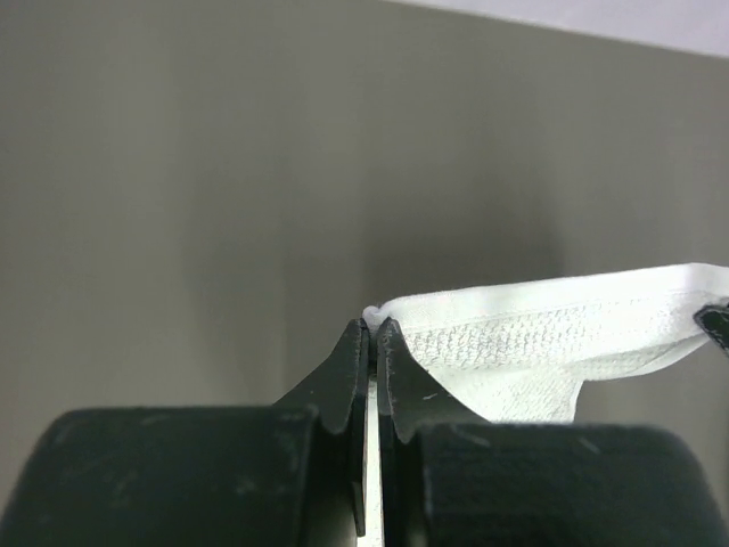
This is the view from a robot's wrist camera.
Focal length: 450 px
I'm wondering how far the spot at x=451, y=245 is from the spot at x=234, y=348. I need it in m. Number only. 0.17
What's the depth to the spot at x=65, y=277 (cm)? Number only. 25
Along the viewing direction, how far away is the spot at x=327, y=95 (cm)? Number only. 31
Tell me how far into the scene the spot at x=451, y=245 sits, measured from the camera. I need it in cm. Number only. 33
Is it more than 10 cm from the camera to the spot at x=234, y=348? Yep.
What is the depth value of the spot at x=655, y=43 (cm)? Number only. 41
